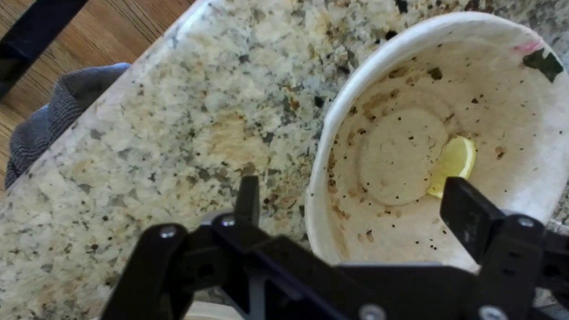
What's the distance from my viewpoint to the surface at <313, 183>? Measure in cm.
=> The surface at <313, 183> appears at a camera distance of 19.7 centimetres.
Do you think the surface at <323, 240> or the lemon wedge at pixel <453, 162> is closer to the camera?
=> The nearer to the camera, of the surface at <323, 240> and the lemon wedge at pixel <453, 162>, is the surface at <323, 240>.
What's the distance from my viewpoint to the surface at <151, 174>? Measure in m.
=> The surface at <151, 174> is at a depth of 0.229 metres.
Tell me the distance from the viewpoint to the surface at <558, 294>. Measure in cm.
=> The surface at <558, 294> has a depth from the camera of 11.5 centimetres.
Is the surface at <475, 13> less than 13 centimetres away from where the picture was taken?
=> no
